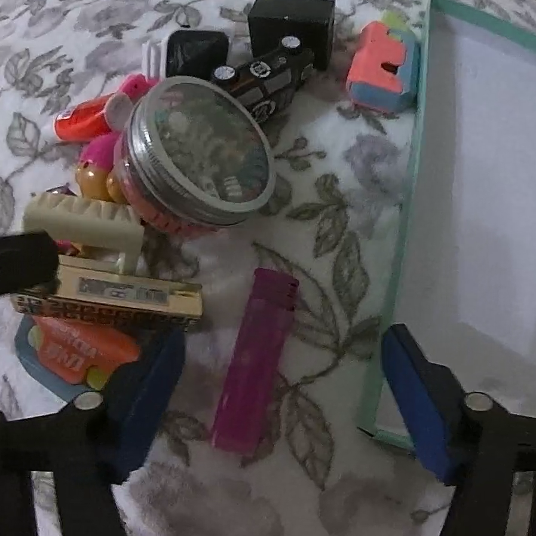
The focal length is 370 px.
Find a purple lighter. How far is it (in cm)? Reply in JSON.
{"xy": [265, 326], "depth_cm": 15.1}
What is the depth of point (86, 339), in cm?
13.5
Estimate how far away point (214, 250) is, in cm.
17.4
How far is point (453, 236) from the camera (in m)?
0.17
